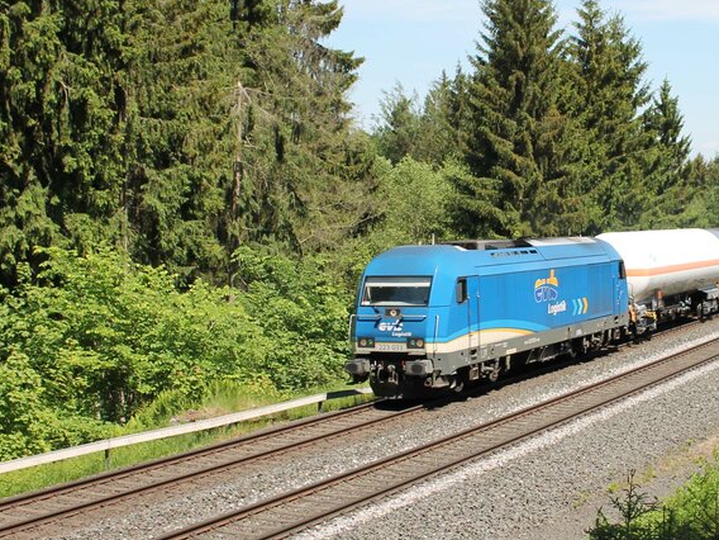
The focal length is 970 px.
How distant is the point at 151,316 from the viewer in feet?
72.2

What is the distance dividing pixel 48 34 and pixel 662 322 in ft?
71.3

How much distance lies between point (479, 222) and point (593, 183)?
9228mm

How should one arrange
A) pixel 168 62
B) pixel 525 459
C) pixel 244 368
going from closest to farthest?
pixel 525 459 < pixel 244 368 < pixel 168 62

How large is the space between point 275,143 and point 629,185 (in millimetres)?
25914

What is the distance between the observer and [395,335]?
2016 centimetres

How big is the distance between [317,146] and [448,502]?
24.6 meters

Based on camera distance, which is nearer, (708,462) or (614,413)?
(708,462)

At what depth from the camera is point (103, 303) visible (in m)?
22.2

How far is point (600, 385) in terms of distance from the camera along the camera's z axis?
879 inches

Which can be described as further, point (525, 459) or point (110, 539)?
point (525, 459)

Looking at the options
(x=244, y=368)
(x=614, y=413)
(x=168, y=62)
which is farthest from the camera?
(x=168, y=62)

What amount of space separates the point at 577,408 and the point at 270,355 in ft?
28.2

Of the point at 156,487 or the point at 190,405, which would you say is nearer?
the point at 156,487

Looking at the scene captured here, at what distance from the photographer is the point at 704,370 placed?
23717 mm

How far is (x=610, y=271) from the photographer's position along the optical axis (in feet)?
88.5

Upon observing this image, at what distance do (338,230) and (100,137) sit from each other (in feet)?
39.0

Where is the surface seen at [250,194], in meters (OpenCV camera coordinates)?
(-3.65, -2.58, 34.29)

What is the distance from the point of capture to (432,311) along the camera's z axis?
19.8 m

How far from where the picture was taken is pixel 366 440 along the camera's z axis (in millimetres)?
17851

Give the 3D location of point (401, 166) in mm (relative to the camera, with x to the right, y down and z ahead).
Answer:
(2630, -6200, 58582)

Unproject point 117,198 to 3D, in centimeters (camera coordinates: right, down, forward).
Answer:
(-641, -193, 2755)

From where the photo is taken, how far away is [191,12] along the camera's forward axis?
3158cm
